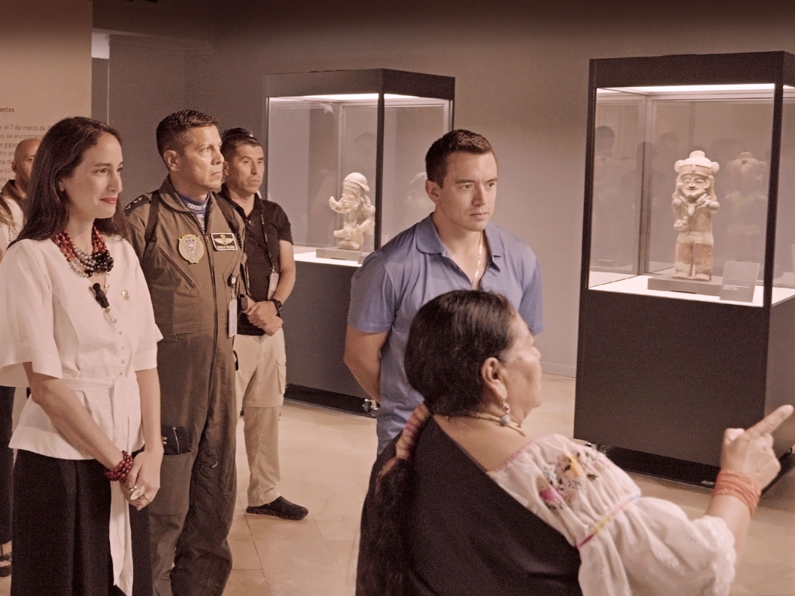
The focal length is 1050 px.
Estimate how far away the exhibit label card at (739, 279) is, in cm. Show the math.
Endpoints: (743, 261), (736, 301)
Actual size ≈ 19.5 cm
Size in the image = √((743 − 736)² + (301 − 261)²) = 41 px
Distance from the camera = focal length × actual size ÷ size in the image = 1050 × 19.5 ÷ 41 = 499.4 cm
